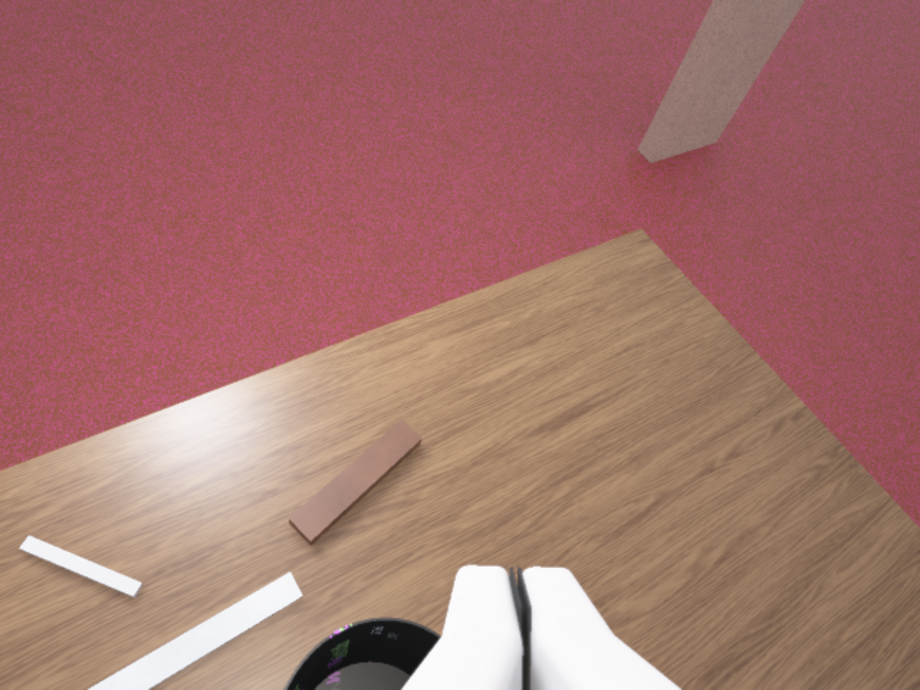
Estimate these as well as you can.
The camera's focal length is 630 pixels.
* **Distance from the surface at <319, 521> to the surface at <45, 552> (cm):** 19.5
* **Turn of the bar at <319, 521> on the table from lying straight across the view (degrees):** 49
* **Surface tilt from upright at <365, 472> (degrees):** 90
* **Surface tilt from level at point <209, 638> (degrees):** 0
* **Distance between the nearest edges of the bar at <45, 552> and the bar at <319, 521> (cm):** 11.0
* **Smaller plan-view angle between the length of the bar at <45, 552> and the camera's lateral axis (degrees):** 19
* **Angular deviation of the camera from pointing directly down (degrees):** 36
